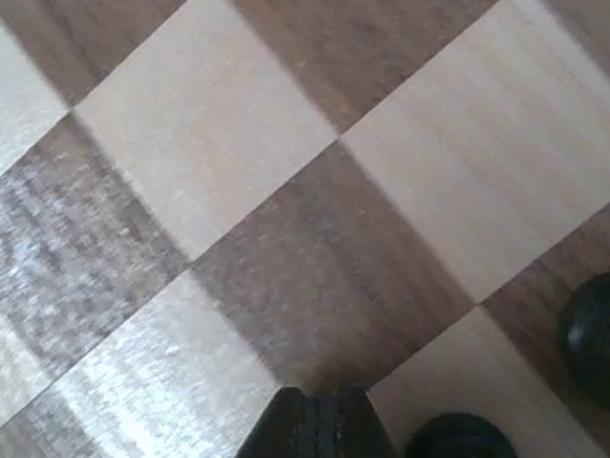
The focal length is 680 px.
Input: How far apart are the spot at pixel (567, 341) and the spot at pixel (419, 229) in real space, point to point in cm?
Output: The distance of the spot at pixel (567, 341) from the spot at pixel (419, 229) is about 2.4 cm.
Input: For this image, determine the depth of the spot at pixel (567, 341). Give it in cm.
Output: The z-distance from the camera to the spot at pixel (567, 341) is 8.9 cm.
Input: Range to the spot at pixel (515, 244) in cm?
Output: The estimated depth of the spot at pixel (515, 244) from the camera is 9.3 cm.
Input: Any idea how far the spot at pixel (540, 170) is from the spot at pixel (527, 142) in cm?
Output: In the real scene, the spot at pixel (540, 170) and the spot at pixel (527, 142) are separated by 0.4 cm, point to point.
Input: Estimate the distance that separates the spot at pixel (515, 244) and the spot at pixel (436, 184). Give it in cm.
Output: The distance from the spot at pixel (515, 244) to the spot at pixel (436, 184) is 1.4 cm.
